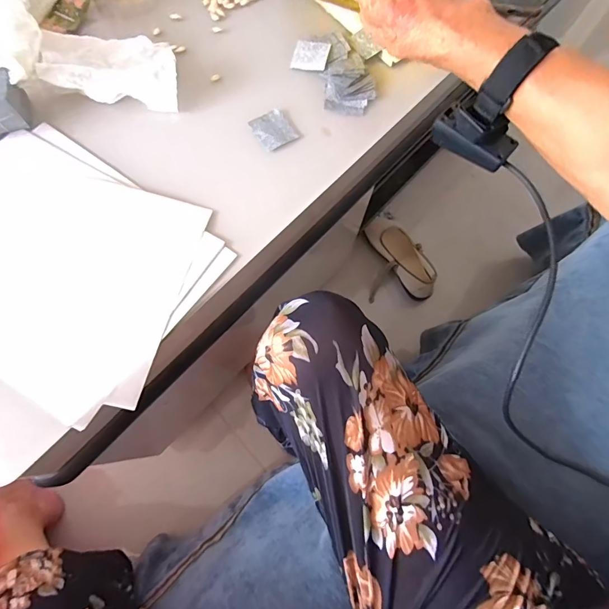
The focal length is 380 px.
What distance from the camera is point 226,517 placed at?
1.718ft

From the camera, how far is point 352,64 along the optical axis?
1.378 ft

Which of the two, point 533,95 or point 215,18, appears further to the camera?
point 215,18

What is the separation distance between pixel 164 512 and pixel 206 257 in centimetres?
66.2

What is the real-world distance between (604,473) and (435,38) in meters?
0.417

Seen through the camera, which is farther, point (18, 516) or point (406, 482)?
point (18, 516)

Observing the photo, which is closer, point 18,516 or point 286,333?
point 286,333

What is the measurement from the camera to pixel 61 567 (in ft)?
1.505

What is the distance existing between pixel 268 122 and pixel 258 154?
0.039 metres

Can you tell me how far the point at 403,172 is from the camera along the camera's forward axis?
785 millimetres

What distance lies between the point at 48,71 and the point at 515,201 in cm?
79.9

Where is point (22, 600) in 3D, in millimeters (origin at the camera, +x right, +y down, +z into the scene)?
(-299, 313, 402)

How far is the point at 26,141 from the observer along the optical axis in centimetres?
37.7

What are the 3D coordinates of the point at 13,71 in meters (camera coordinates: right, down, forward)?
(-0.270, -0.216, 0.353)

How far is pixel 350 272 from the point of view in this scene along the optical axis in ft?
2.615

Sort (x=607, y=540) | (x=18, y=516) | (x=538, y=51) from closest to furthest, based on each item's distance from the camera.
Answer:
1. (x=538, y=51)
2. (x=607, y=540)
3. (x=18, y=516)

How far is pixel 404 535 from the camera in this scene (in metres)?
0.289

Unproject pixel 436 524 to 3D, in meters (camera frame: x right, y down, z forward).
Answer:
(0.100, 0.166, 0.286)

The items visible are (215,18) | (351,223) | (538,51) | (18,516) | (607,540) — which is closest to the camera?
(538,51)

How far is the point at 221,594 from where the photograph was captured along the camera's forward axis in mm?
404

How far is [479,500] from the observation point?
0.311m

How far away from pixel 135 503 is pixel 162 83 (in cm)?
73.8

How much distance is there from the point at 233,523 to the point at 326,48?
585mm
